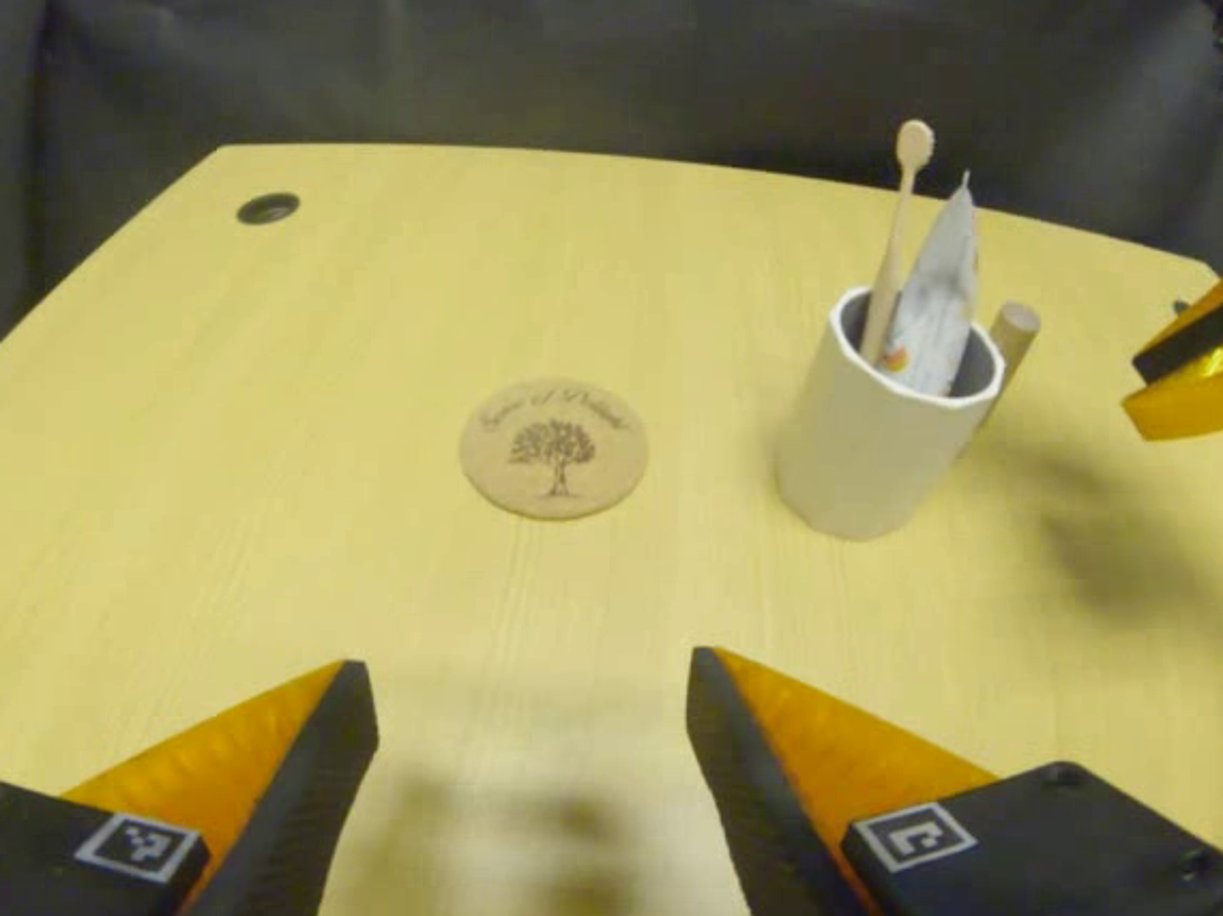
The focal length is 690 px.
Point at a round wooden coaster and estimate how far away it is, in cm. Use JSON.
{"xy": [550, 438], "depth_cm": 45.7}
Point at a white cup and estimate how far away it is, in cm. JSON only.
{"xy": [874, 438], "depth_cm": 32.0}
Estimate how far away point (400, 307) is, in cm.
56.3
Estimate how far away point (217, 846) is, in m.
0.068
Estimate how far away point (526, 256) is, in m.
0.614
